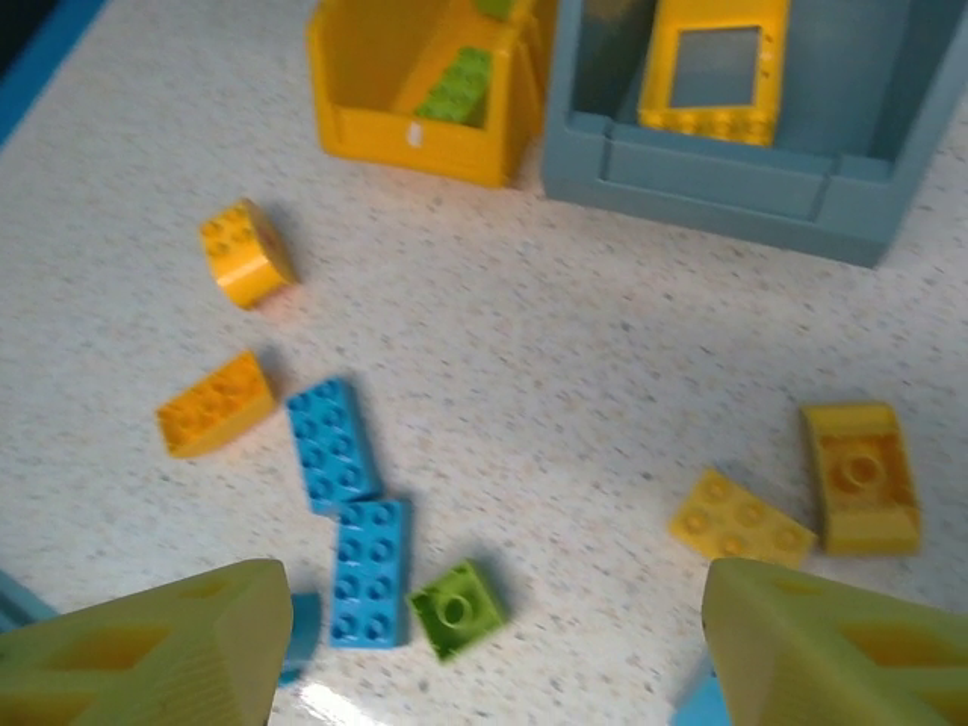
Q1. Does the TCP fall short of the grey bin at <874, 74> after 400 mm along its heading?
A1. no

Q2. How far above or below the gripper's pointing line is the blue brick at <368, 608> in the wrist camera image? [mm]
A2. down 138 mm

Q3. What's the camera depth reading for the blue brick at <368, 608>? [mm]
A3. 260 mm

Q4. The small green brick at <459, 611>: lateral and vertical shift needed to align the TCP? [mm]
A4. left 14 mm and down 133 mm

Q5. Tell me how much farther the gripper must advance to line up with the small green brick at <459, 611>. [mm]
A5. 113 mm

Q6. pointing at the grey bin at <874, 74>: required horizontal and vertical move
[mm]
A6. right 199 mm and up 75 mm

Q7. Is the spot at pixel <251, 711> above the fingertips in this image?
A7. no

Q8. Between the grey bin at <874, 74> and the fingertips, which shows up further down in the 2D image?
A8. the fingertips

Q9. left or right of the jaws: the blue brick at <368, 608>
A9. left

